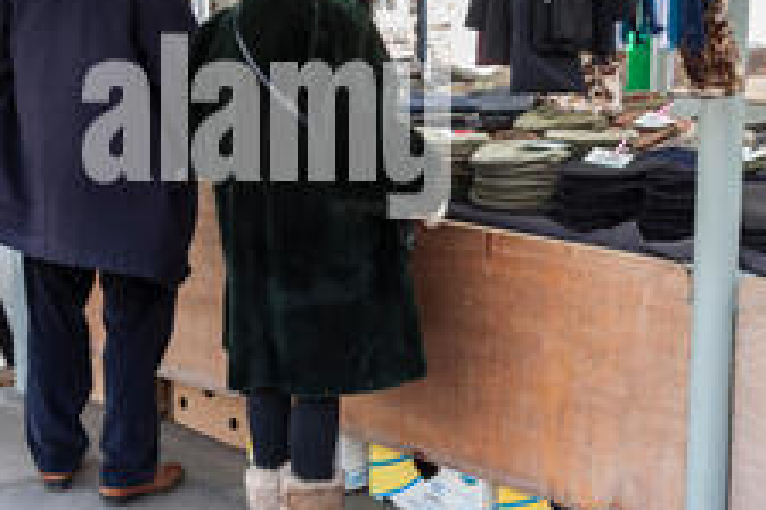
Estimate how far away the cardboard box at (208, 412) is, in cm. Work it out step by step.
Edge pixels: (169, 396), (247, 426)
Real size ~ 26.5 cm
Apparent size = sqrt((247 - 169)**2 + (426 - 396)**2) = 84 px
Focal length ~ 1490 px
Distance = focal length * real size / apparent size = 1490 * 26.5 / 84 = 470.1 cm
